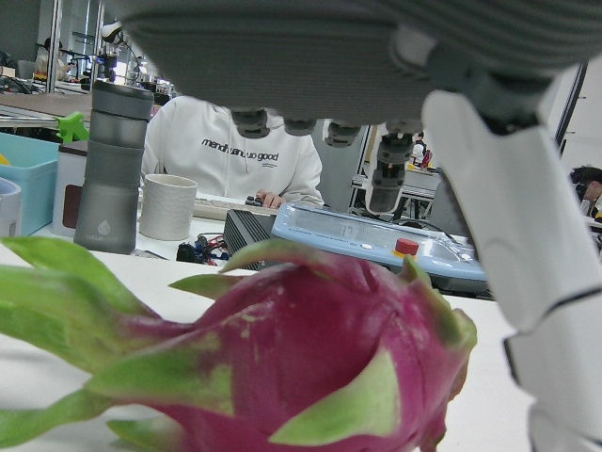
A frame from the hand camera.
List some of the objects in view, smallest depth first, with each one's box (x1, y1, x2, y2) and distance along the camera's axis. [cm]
1. pink dragon fruit: [0, 237, 476, 452]; 13.6 cm
2. white cup: [0, 178, 22, 236]; 46.6 cm
3. gray water bottle: [73, 80, 153, 254]; 54.5 cm
4. red emergency stop button: [395, 238, 419, 255]; 55.3 cm
5. light blue device: [272, 203, 487, 293]; 57.1 cm
6. white cup: [139, 174, 197, 241]; 68.8 cm
7. teal plastic bin: [0, 133, 58, 235]; 74.2 cm
8. white keyboard: [193, 198, 278, 220]; 87.8 cm
9. green plastic part: [55, 112, 89, 143]; 96.5 cm

